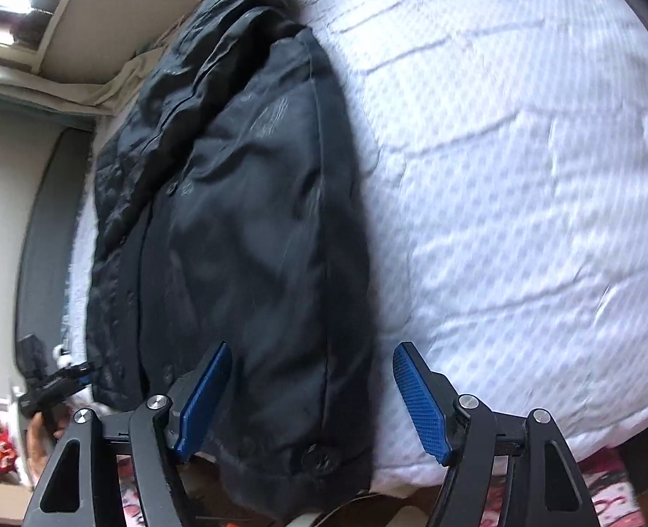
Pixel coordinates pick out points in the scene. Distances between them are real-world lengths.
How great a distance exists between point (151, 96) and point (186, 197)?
0.169 m

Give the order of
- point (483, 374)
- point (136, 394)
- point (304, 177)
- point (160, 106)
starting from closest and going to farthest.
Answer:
point (483, 374)
point (304, 177)
point (136, 394)
point (160, 106)

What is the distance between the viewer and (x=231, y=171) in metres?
0.145

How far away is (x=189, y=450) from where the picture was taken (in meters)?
0.059

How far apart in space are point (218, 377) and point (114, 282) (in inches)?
12.25

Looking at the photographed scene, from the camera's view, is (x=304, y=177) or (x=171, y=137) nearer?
(x=304, y=177)

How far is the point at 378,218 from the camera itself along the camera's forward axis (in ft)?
0.377

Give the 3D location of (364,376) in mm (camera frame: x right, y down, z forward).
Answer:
(15, 42, 98)

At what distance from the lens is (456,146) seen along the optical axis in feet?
0.323

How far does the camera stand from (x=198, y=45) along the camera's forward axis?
0.183 metres

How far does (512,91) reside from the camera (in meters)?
0.083

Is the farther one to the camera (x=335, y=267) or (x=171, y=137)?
(x=171, y=137)

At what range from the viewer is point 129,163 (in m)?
0.253

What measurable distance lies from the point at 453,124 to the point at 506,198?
0.039 meters

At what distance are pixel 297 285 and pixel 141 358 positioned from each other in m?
0.189

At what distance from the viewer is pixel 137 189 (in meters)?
0.247

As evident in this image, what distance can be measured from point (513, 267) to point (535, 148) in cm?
4.8

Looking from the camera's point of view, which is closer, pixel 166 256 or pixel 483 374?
pixel 483 374

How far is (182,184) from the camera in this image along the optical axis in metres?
0.196

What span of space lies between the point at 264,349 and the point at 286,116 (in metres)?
0.109

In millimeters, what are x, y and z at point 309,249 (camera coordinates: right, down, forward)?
(-5, -5, 99)

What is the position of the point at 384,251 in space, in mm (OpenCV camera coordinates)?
(24, -5, 111)

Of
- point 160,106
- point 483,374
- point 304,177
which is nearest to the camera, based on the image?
point 483,374
